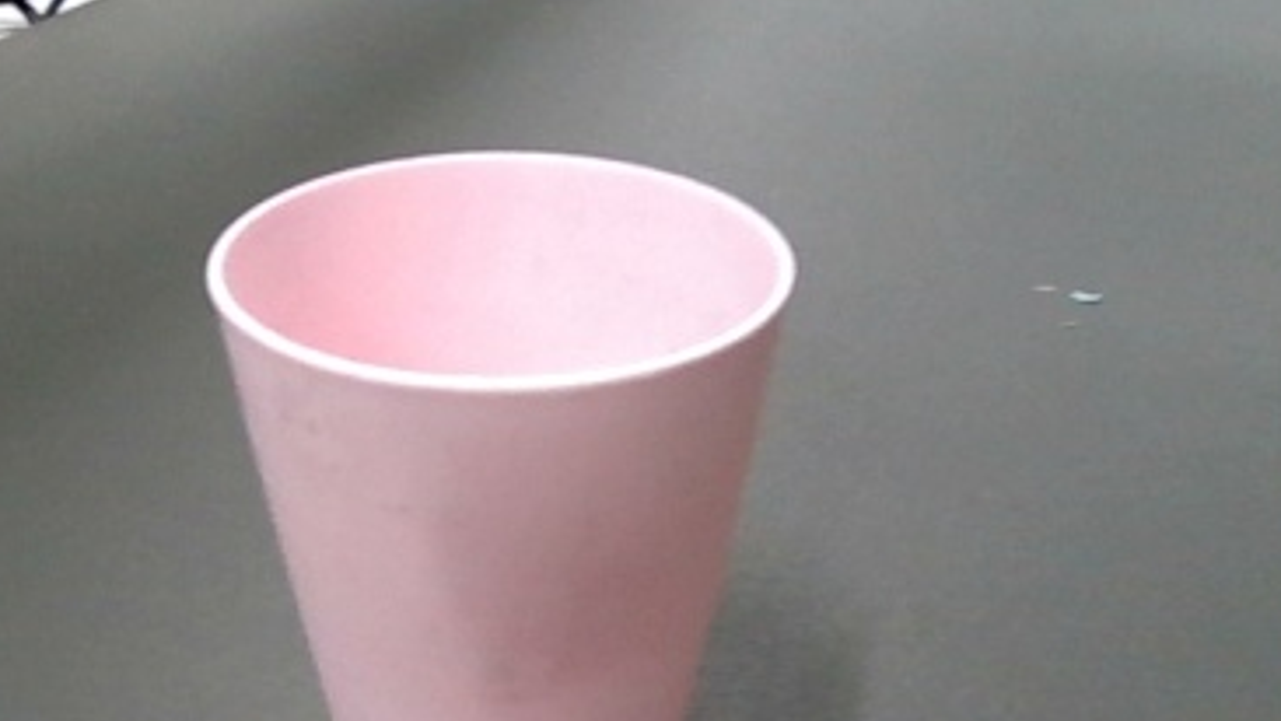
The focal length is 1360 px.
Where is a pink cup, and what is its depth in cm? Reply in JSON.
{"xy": [460, 516], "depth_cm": 15.9}
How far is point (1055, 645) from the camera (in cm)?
23.9
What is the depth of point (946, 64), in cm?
54.8
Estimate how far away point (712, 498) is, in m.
0.17
